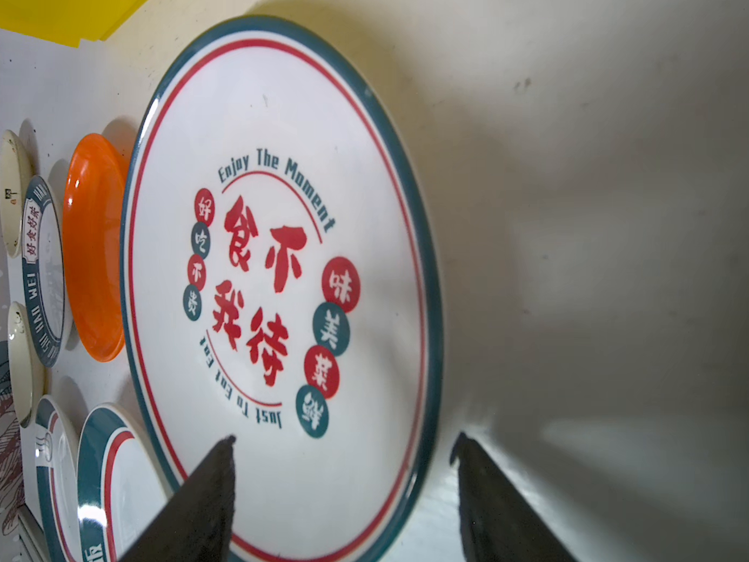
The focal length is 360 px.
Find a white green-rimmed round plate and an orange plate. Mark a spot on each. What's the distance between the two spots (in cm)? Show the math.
White green-rimmed round plate: at (282, 310), depth ≈ 15.1 cm
Orange plate: at (94, 188), depth ≈ 28.4 cm
Difference across the image ≈ 18.3 cm
Depth difference = 28.4 - 15.1 = 13.3 cm
Straight-line distance = √(difference across the image² + depth difference²) = √(18.3² + 13.3²) = 22.6 cm
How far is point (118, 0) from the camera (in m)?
0.230
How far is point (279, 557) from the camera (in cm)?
15.2
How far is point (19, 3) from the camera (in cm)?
22.5
